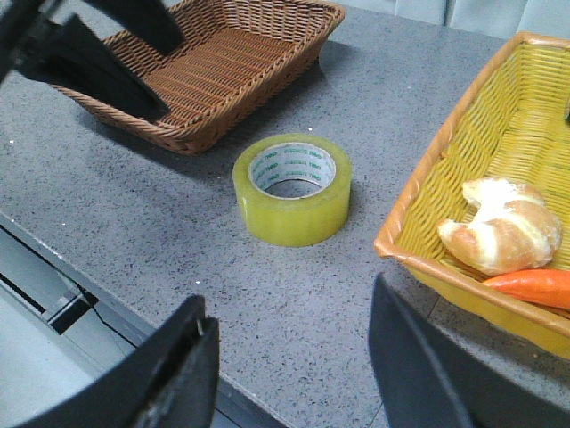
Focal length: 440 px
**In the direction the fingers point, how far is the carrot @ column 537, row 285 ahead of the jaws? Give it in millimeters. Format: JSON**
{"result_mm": 178}

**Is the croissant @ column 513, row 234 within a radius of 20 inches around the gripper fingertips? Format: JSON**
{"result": true}

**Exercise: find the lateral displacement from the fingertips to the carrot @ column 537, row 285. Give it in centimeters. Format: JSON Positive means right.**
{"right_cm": 17.7}

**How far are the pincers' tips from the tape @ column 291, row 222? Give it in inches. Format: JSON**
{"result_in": 10.4}

